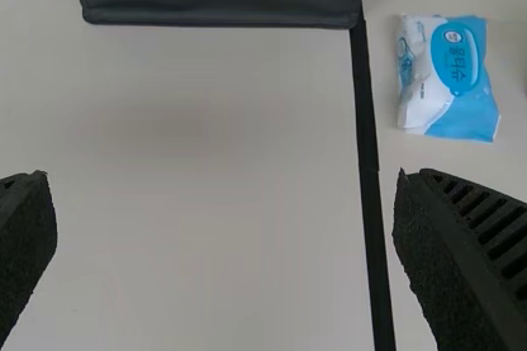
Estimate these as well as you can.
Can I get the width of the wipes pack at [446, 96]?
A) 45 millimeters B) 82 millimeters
B
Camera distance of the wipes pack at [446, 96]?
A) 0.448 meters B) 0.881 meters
A
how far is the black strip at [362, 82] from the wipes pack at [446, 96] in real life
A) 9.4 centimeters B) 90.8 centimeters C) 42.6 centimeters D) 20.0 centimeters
A
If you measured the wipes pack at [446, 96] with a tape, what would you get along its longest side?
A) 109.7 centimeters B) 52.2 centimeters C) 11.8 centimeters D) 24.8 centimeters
C
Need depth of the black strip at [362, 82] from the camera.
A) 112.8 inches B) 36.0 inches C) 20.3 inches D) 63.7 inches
C
